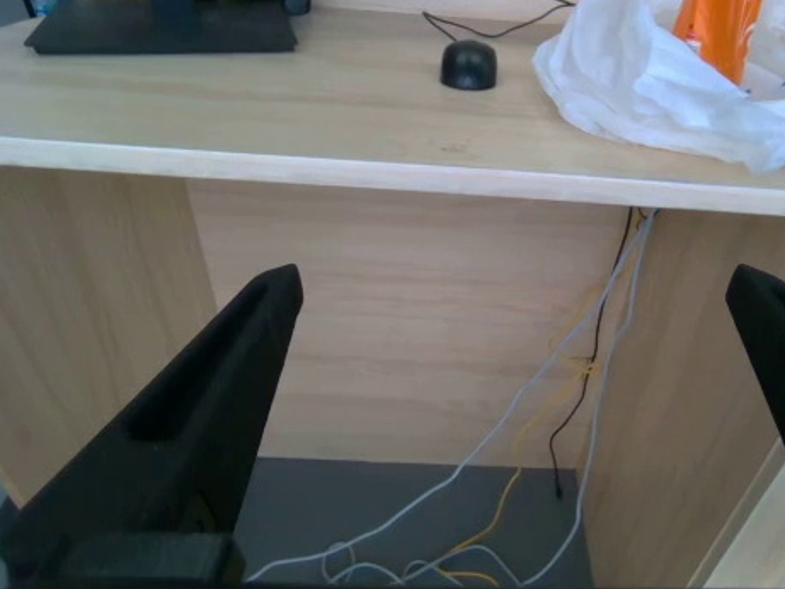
- Edge to edge, how wide is the mouse?
- 1.9 inches
- Farther one, the mouse or the bag at pixel (639, 92)?
- the mouse
